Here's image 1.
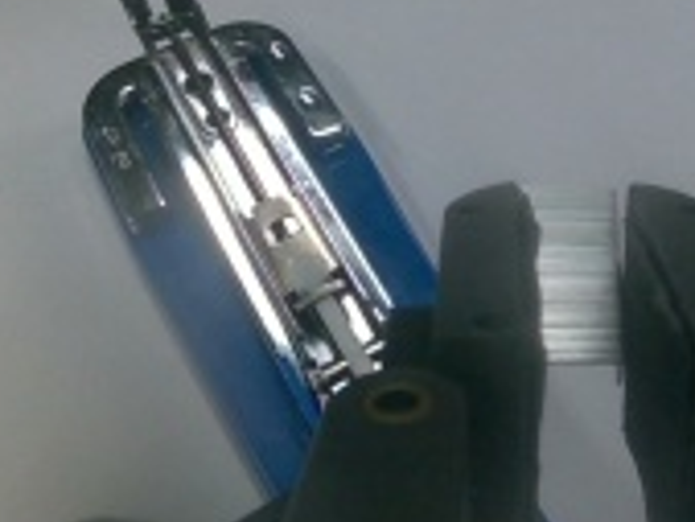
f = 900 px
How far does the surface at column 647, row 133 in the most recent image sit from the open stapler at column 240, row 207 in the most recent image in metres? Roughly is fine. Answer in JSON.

{"value_m": 0.10}

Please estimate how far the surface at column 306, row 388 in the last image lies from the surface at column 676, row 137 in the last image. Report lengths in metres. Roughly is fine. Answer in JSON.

{"value_m": 0.12}

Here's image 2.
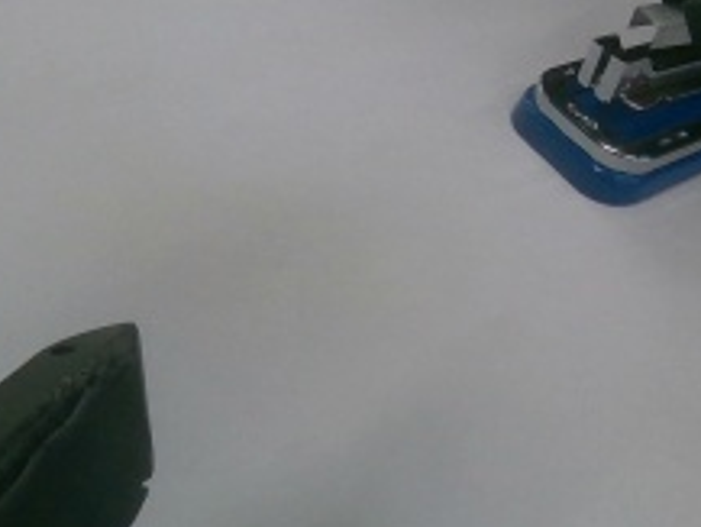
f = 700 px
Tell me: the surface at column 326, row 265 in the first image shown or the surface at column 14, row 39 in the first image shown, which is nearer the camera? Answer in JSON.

{"value": "surface at column 326, row 265 in the first image shown"}

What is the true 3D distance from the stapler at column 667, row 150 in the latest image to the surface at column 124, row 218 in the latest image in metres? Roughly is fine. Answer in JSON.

{"value_m": 0.17}

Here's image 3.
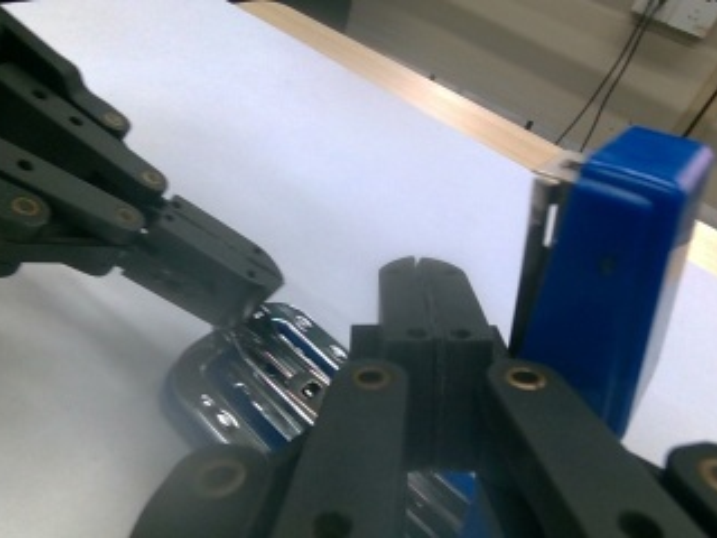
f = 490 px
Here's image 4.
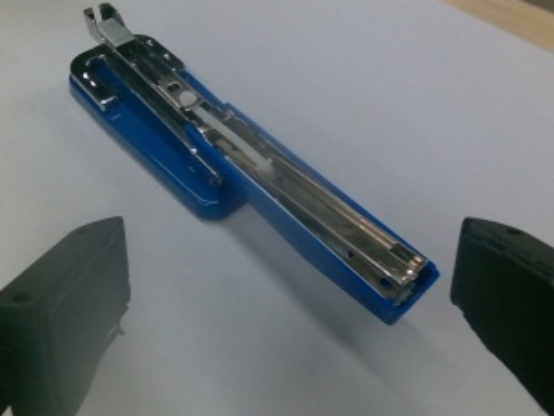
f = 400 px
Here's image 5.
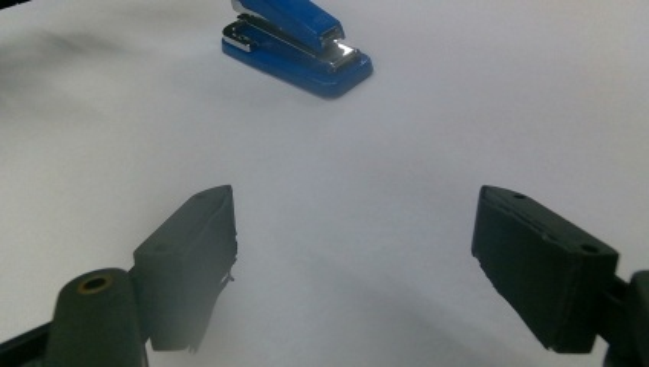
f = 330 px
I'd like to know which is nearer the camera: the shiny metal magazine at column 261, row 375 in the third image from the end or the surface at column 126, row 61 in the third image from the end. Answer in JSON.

{"value": "shiny metal magazine at column 261, row 375 in the third image from the end"}

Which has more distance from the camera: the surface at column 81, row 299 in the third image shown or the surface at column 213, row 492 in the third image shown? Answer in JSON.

{"value": "surface at column 81, row 299 in the third image shown"}

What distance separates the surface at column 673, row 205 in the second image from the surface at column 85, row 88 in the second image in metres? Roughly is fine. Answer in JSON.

{"value_m": 0.20}

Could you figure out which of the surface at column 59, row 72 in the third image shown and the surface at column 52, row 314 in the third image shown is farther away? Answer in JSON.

{"value": "surface at column 52, row 314 in the third image shown"}

